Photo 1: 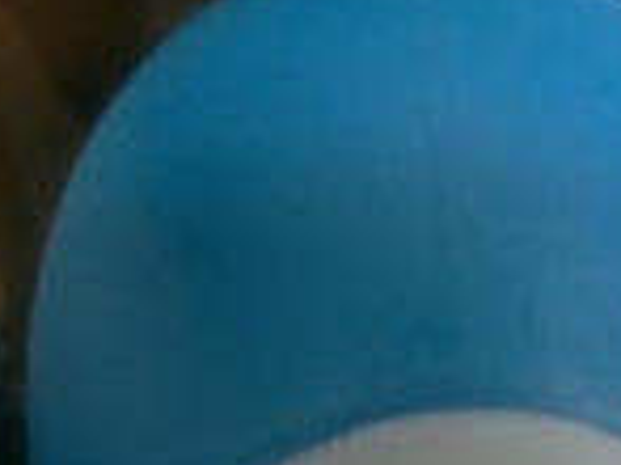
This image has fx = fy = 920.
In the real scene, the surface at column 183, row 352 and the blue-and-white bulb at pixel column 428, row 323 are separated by 0.021 meters, point to point.
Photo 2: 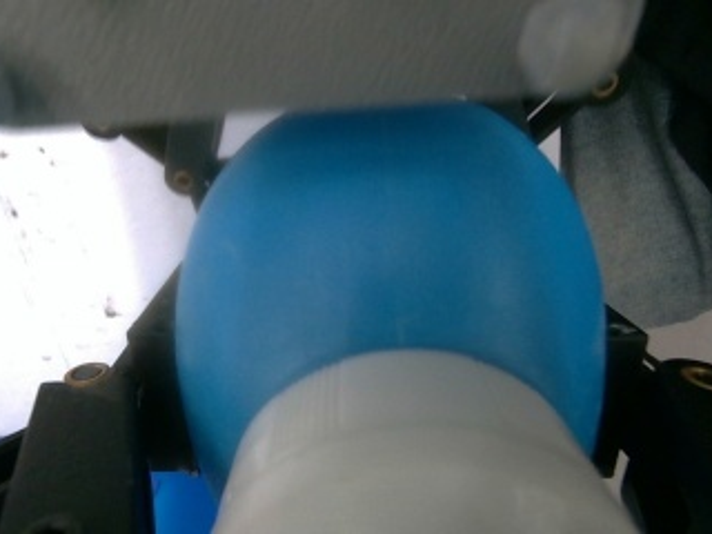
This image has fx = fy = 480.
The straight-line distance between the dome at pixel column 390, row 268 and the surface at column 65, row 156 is 0.239 meters.
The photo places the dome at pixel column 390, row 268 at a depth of 0.074 meters.
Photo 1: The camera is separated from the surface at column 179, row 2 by 0.254 meters.
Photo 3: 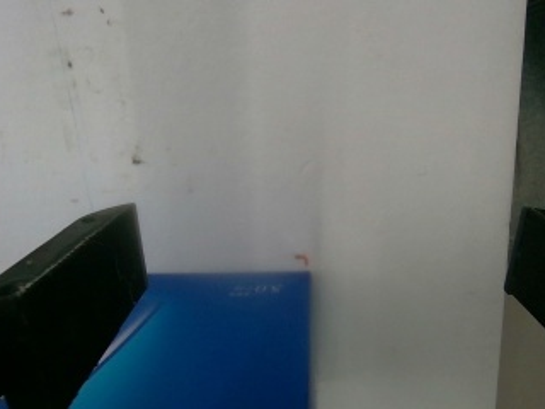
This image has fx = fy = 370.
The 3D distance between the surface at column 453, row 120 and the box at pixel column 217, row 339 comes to 0.198 meters.
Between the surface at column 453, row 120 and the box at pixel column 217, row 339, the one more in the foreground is the box at pixel column 217, row 339.
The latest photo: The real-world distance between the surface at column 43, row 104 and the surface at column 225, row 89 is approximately 0.129 meters.
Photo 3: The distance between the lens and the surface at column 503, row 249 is 0.252 meters.
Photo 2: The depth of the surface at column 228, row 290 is 0.076 meters.
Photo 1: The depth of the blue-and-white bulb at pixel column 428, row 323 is 0.073 meters.
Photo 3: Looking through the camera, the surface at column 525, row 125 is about 0.329 meters away.
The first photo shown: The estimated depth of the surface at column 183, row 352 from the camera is 0.077 meters.
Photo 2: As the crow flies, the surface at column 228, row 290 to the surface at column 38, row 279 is 0.252 meters.
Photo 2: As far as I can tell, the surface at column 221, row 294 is 0.077 meters from the camera.
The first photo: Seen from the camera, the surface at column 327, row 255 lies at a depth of 0.075 meters.
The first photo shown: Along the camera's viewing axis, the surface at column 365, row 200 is 0.075 meters out.
